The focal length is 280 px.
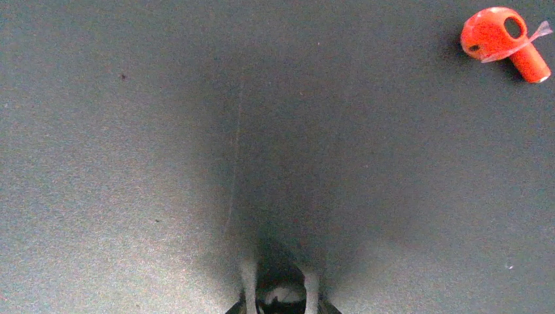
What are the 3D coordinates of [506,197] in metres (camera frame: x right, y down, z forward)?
(0.084, 0.014, 0.102)

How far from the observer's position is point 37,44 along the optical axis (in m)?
0.092

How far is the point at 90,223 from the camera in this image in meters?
0.103

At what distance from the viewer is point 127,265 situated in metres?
0.106

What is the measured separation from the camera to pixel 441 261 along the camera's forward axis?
10.6 centimetres

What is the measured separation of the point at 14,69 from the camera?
93 millimetres

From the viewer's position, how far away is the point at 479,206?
10.2cm

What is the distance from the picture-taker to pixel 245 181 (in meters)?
0.100

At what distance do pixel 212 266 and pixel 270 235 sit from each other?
0.025 meters

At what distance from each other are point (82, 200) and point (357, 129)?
0.101 meters

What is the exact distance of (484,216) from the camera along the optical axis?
0.103m

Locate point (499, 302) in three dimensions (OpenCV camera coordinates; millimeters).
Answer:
(87, 56, 109)

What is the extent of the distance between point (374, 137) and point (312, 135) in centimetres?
2.2

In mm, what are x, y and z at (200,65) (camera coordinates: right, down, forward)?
(-24, -30, 93)

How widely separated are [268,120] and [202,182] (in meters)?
0.032

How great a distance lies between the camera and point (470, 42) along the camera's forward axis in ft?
0.283

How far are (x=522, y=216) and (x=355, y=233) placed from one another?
6.2cm
